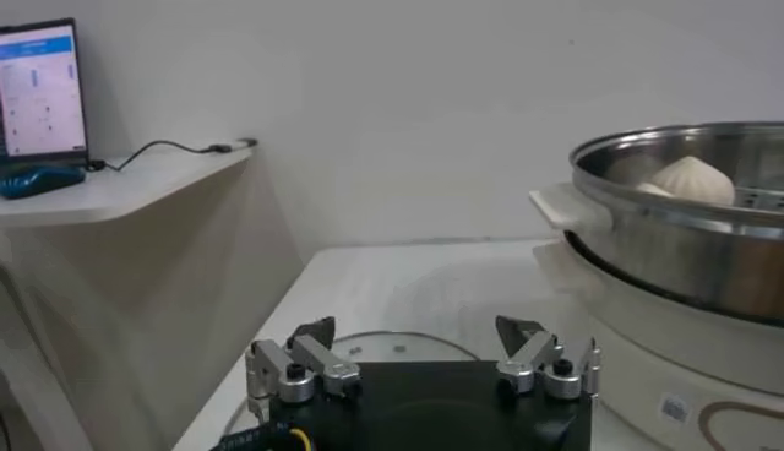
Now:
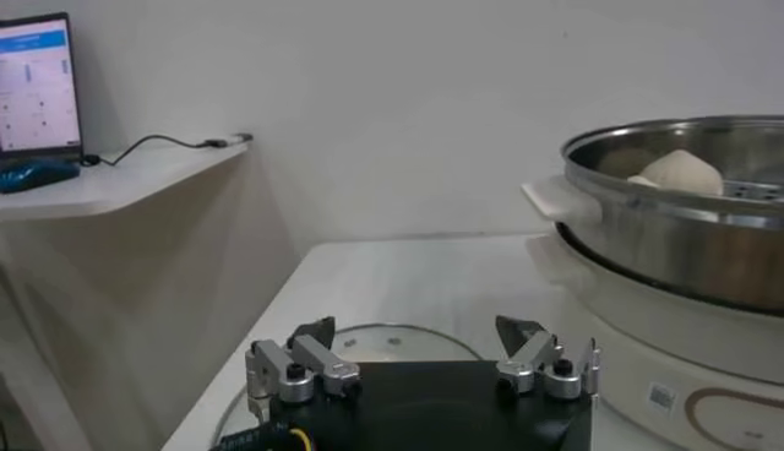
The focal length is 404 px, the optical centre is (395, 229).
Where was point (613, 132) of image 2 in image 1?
[622, 139]
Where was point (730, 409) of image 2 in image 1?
[746, 424]
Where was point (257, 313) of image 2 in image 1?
[261, 318]
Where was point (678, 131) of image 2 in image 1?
[687, 138]
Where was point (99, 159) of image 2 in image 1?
[104, 165]
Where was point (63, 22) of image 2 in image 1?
[69, 28]
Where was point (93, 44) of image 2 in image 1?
[99, 50]
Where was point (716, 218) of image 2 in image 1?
[729, 229]
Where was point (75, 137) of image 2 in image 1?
[81, 142]
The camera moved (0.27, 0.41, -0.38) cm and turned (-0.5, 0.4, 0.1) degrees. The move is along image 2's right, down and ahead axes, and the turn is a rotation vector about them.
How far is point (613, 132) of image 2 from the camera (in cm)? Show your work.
Match in image 1: (622, 139)
Lens distortion: small
Without the rotation = (622, 139) rotated by (0.5, -0.4, -0.1) degrees = (619, 135)
Shift in x = 619 − 613 = 6 px, too small to triangulate
Estimated depth ≈ 44.1 cm
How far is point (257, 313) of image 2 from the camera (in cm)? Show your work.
Match in image 1: (261, 318)
Lens distortion: small
Without the rotation = (261, 318) rotated by (0.5, -0.4, -0.1) degrees = (258, 315)
Shift in y = 315 − 313 = 2 px, too small to triangulate
Estimated depth ≈ 89.2 cm
